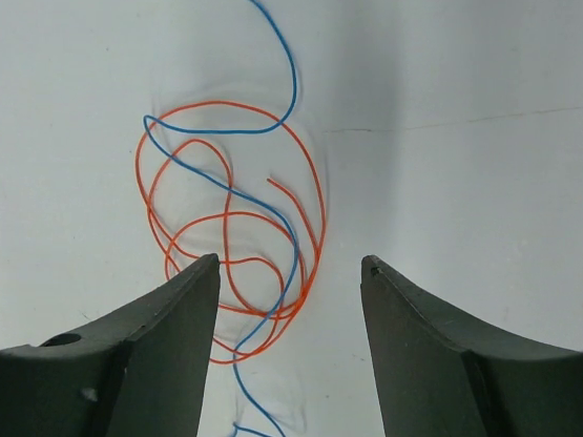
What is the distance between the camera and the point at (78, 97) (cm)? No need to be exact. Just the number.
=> 28
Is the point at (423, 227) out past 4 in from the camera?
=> Yes.
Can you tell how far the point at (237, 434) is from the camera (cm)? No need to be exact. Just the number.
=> 30
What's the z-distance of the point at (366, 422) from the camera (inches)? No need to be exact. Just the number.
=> 11
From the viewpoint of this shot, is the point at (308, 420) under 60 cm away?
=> Yes.
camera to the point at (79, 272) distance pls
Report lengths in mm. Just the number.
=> 313
